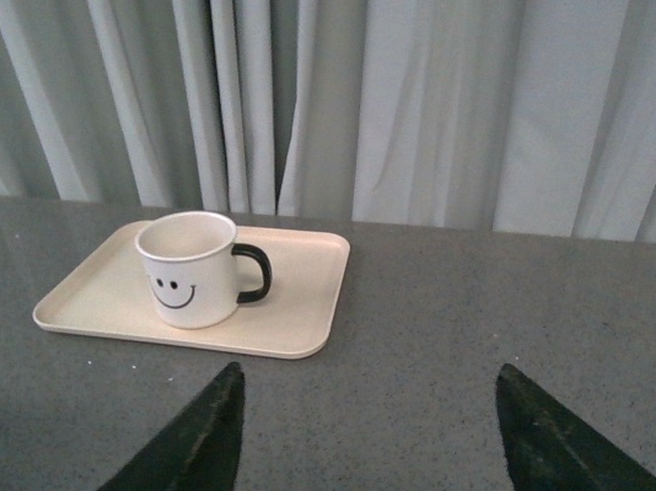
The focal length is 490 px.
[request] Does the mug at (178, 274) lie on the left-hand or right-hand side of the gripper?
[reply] left
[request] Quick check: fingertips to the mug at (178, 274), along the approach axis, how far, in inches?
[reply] 11.8 in
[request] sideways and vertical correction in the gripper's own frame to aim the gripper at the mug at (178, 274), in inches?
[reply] left 5.7 in, then down 6.1 in
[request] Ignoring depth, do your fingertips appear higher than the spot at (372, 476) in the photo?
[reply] yes
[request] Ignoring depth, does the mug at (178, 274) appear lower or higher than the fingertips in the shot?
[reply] higher
